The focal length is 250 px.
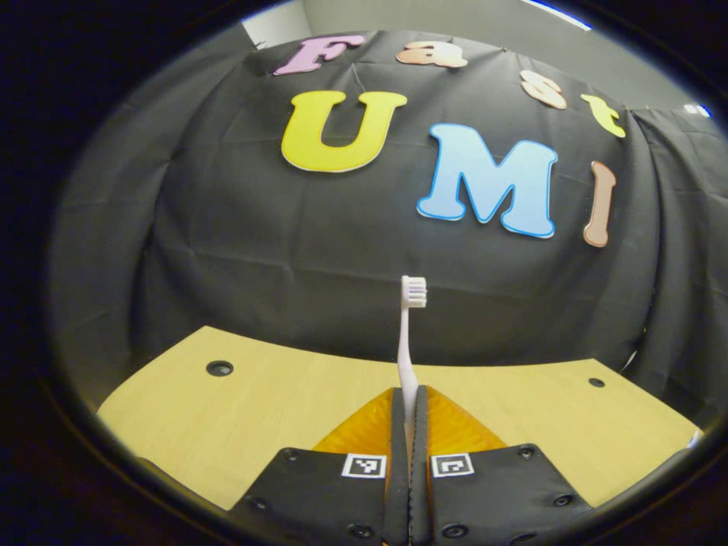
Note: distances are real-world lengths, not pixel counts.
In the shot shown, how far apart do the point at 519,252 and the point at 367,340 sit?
43.8cm

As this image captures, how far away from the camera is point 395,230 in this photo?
0.512m

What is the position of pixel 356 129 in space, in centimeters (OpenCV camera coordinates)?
(-3.3, -38.9, 48.8)

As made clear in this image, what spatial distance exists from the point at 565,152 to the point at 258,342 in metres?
0.986

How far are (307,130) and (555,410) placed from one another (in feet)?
2.897

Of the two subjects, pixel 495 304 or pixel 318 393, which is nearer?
pixel 318 393

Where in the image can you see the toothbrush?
(407,345)

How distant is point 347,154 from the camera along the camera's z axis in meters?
0.490

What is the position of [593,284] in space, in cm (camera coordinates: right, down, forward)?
(64.9, 3.2, 46.3)

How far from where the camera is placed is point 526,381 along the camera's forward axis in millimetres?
407

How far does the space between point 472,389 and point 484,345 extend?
0.565 ft

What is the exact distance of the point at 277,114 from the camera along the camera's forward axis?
486mm

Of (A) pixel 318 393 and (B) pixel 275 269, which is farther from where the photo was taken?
(B) pixel 275 269

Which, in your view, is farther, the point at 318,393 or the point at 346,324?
the point at 346,324

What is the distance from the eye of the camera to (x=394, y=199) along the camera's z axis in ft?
1.648

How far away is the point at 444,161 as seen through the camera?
1.545 feet

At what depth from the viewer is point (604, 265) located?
44.1 centimetres

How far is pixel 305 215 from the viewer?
1.710ft
